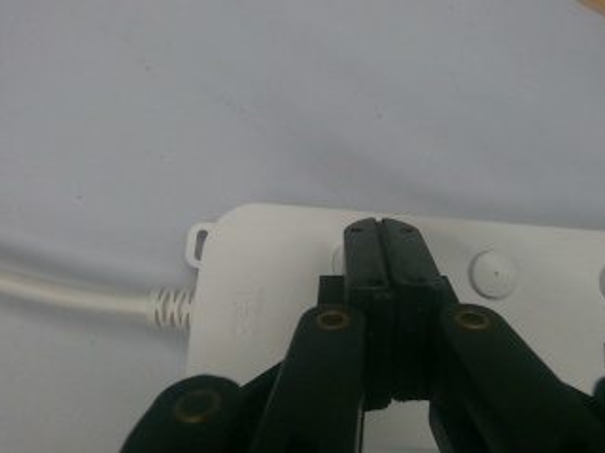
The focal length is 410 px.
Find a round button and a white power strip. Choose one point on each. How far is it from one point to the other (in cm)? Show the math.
Round button: at (494, 272), depth ≈ 12.8 cm
White power strip: at (518, 284), depth ≈ 12.8 cm
Gap across the image ≈ 0.9 cm
Depth gap = 12.8 - 12.8 = 0.0 cm
Distance = √(gap across the image² + depth gap²) = √(0.9² + 0.0²) = 0.9 cm
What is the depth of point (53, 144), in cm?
16.0
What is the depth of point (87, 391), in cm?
14.1
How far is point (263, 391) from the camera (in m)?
0.063
